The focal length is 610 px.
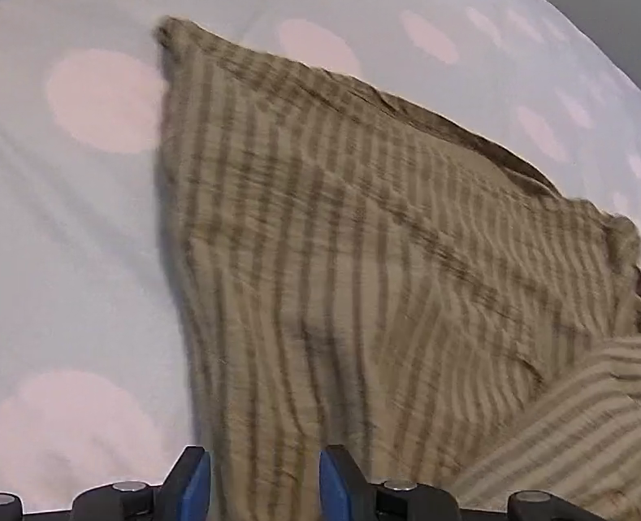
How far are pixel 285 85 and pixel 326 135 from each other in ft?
0.12

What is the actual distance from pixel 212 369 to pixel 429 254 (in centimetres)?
16.0

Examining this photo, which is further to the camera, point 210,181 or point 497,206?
point 497,206

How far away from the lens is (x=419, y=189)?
369 mm

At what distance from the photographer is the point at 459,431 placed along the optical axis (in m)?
0.26

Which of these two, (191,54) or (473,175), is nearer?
(191,54)

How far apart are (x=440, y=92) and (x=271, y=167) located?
0.851ft

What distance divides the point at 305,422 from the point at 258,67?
21.0 centimetres

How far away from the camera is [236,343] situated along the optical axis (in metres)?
0.22

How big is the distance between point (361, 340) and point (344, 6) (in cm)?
34.2

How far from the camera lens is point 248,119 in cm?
28.3

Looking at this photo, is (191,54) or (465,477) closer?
(465,477)

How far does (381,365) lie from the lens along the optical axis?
0.24 meters

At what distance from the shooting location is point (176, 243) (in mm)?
244

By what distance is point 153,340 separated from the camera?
22.5 centimetres

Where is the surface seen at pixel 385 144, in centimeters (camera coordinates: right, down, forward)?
(4.1, -7.3, 37.7)

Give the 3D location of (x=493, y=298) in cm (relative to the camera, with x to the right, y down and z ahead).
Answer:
(10.0, 2.1, 34.0)

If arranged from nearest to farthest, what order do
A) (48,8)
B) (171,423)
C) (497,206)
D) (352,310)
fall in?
1. (171,423)
2. (352,310)
3. (48,8)
4. (497,206)

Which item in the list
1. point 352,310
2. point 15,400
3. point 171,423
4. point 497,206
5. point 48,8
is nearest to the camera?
point 15,400

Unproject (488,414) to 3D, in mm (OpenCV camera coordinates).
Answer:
(83, 73, 282)

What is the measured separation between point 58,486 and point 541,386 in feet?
0.85

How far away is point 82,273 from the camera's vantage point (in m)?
0.22

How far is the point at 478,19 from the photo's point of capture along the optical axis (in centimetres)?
66.9
